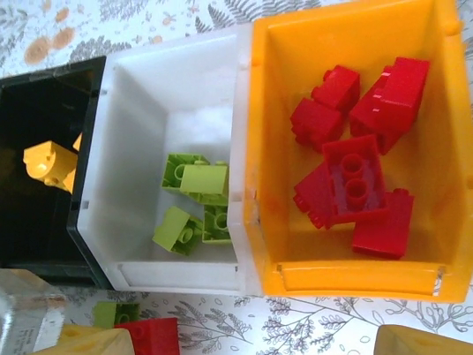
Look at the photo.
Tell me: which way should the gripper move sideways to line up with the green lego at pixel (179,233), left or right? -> Left
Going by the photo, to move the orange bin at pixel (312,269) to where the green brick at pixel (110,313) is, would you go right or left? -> Left
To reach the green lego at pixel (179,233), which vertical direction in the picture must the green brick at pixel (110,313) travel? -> Up
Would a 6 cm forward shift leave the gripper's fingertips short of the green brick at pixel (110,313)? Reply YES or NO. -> YES
